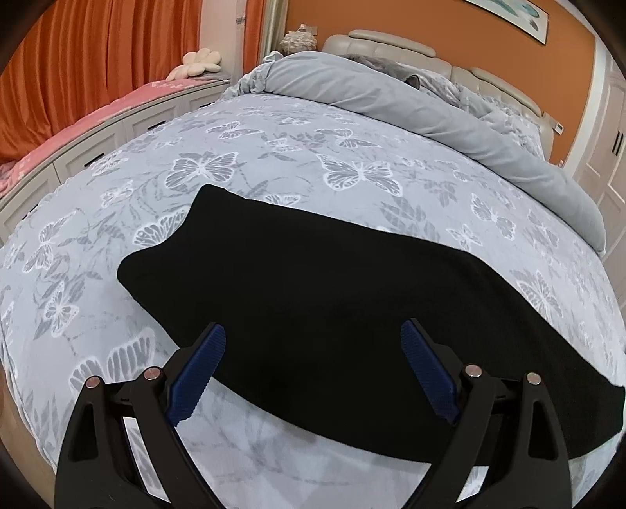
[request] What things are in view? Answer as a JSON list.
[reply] ["bed", "butterfly-print bed cover", "black cloth item", "folded-back grey duvet", "padded headboard", "orange curtain", "flower-shaped cushion", "drawers", "framed picture", "wardrobe doors", "gripper"]
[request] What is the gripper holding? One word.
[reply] Nothing
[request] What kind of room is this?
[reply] A bedroom
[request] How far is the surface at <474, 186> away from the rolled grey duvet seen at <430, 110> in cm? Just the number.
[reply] 38.9
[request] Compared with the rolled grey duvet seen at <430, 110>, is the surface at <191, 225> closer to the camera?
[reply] Yes
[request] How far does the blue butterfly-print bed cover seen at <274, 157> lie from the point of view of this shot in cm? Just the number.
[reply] 40.6
